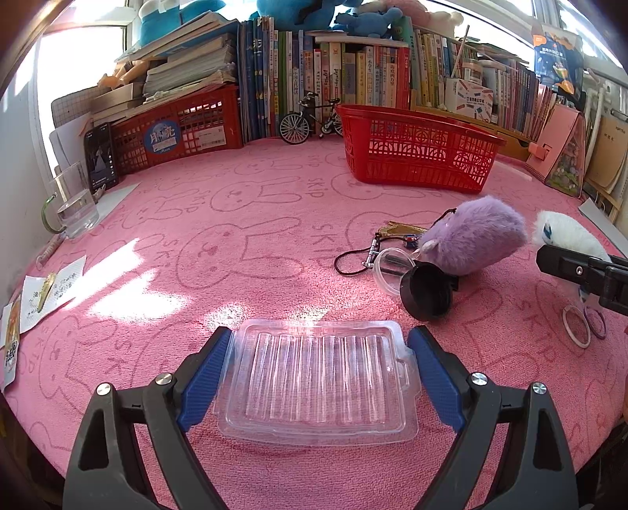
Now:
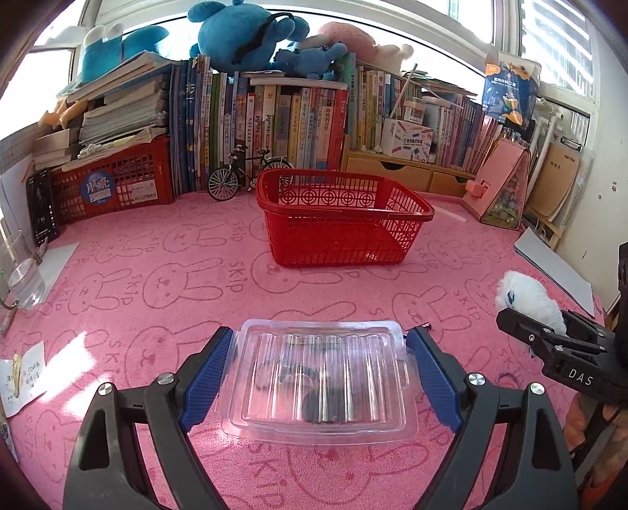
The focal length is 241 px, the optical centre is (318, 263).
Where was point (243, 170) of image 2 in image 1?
[314, 117]
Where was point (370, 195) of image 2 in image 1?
[442, 136]
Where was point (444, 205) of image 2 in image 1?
[510, 165]
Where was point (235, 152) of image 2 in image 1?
[305, 100]
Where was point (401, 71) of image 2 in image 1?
[455, 37]
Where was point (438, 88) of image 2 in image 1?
[492, 52]
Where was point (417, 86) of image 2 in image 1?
[472, 51]
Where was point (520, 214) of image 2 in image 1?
[581, 182]
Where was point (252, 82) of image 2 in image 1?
[317, 40]
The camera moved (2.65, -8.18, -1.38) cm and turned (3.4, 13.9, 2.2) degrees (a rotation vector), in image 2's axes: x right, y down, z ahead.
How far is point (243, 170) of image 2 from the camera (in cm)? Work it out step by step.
In image 1: (314, 117)
Lens distortion: too large to triangulate
Depth by eye: about 43.4 cm
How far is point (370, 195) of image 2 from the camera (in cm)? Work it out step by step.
In image 1: (442, 136)
Lens distortion: too large to triangulate
Depth by eye: about 38.4 cm
